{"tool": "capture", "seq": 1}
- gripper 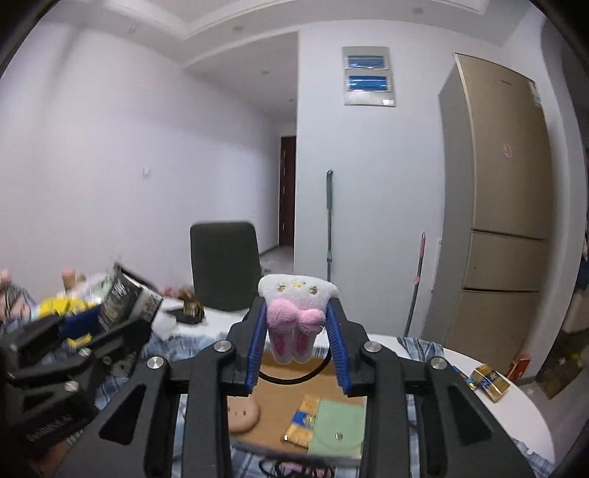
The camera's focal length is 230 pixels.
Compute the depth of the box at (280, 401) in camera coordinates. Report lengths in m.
Depth: 0.29 meters.
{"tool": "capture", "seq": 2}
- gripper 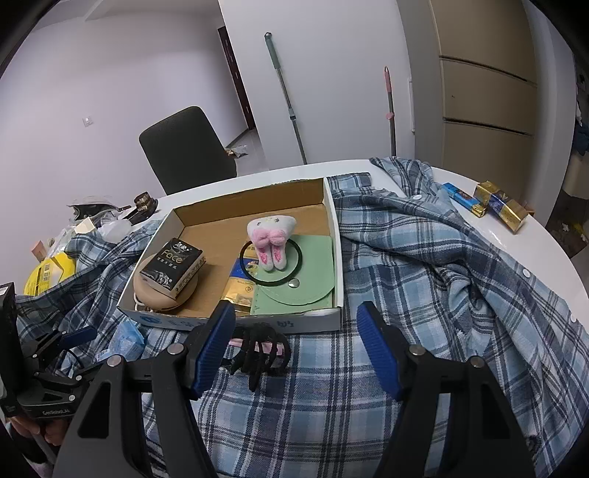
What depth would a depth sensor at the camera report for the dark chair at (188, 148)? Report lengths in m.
0.93 meters or so.
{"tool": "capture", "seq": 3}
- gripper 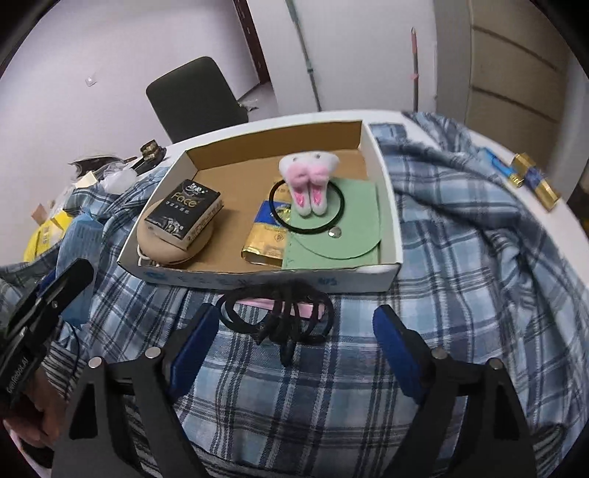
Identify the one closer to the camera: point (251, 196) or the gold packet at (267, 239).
Going with the gold packet at (267, 239).
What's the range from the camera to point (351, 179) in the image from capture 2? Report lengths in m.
Estimated at 0.34 meters.
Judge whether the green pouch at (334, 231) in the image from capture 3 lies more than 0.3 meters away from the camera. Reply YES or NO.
NO.
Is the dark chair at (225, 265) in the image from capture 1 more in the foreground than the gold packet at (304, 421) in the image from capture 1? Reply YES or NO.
NO.
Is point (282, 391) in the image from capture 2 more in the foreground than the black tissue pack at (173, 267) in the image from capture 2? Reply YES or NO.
YES.
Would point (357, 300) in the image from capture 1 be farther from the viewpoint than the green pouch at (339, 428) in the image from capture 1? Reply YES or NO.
YES.
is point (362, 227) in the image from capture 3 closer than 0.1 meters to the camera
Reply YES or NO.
NO.
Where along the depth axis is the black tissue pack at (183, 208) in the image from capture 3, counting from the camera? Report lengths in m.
The depth is 0.18 meters.
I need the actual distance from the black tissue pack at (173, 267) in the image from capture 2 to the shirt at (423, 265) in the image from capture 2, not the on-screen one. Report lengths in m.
About 0.25 meters apart.
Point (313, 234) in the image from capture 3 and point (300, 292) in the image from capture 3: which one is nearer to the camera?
Going with point (300, 292) in the image from capture 3.
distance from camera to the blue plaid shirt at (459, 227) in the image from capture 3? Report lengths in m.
Close to 0.16 meters.
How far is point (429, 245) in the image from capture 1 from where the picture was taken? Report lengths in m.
1.21 meters.
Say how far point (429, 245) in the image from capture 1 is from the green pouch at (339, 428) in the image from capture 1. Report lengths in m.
Best guess: 1.29 meters.
